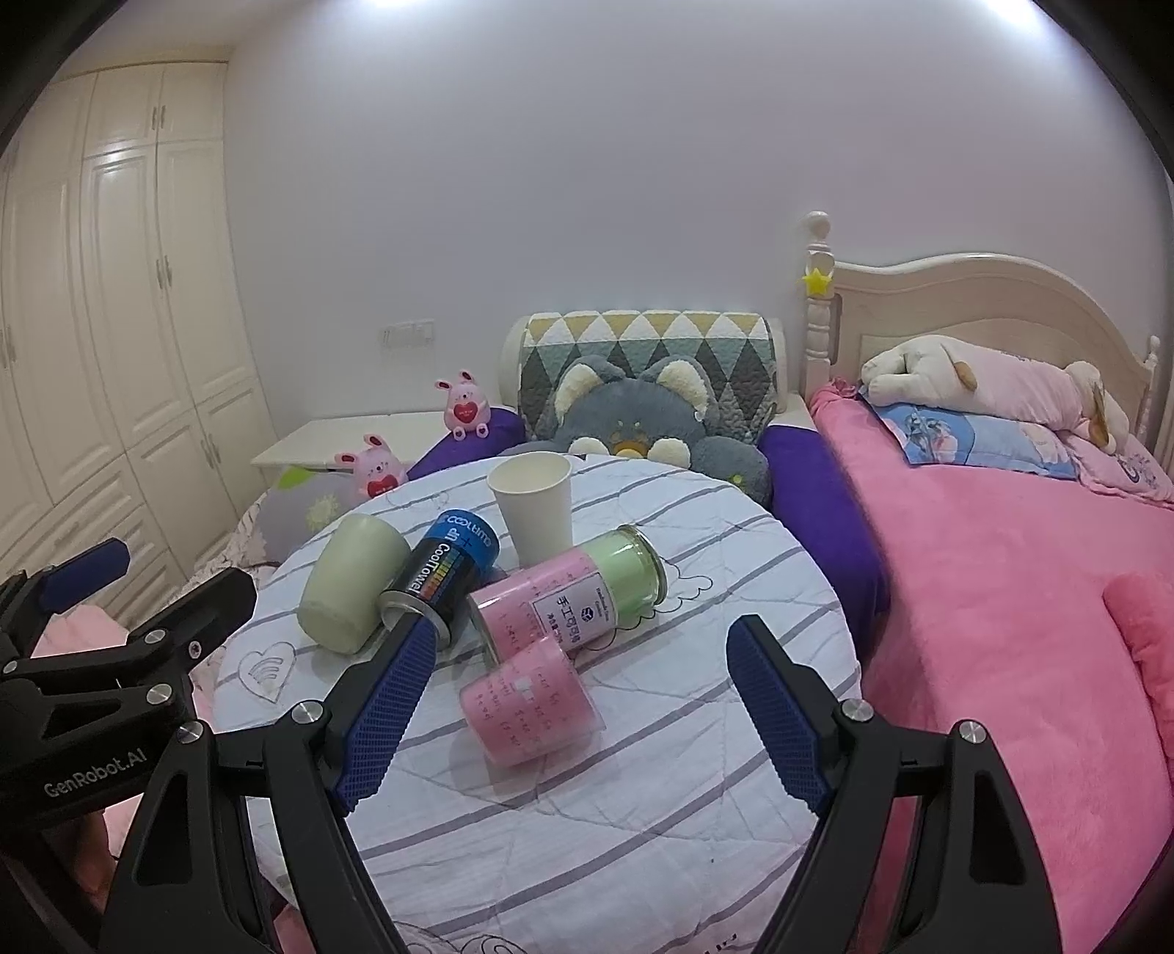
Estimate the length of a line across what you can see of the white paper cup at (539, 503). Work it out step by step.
True size ≈ 6.1 cm
Edge pixels: (503, 518), (569, 492)
Size in pixels = √((569 - 503)² + (518 - 492)²) = 71 px
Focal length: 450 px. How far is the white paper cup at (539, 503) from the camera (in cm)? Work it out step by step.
Distance = focal length · true size / size in pixels = 450 · 6.1 / 71 = 38.7 cm
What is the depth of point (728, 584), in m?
0.357
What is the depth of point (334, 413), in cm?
166.9
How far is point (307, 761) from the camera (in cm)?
6.1
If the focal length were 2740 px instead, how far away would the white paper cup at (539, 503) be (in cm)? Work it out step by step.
Distance = focal length · true size / size in pixels = 2740 · 6.1 / 71 = 235.4 cm
